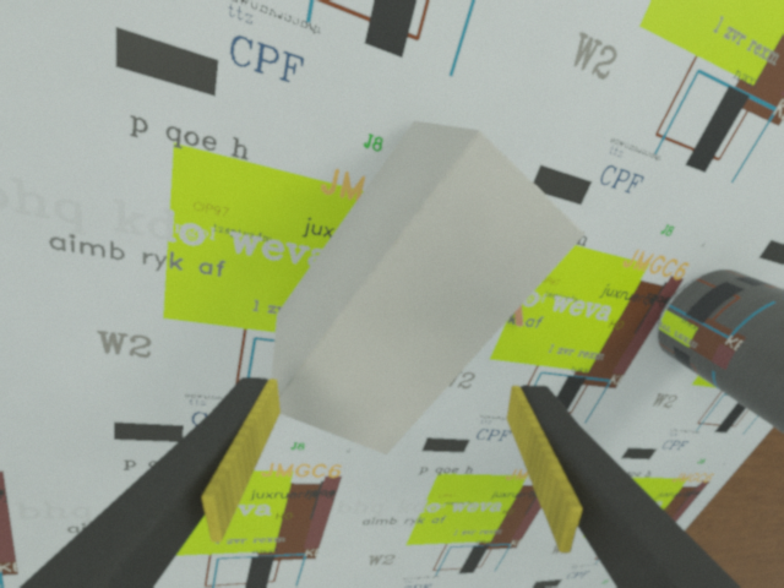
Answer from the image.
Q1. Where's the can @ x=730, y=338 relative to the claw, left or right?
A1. right

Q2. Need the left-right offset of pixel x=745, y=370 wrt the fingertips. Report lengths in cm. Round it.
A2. 20 cm to the right

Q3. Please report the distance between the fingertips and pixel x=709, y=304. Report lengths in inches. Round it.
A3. roughly 10 in

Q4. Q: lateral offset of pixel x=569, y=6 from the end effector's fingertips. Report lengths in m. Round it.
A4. 0.08 m to the right

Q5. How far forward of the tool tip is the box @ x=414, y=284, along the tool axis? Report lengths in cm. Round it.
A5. roughly 3 cm

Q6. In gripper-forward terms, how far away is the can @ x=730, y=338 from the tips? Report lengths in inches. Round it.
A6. roughly 4 in

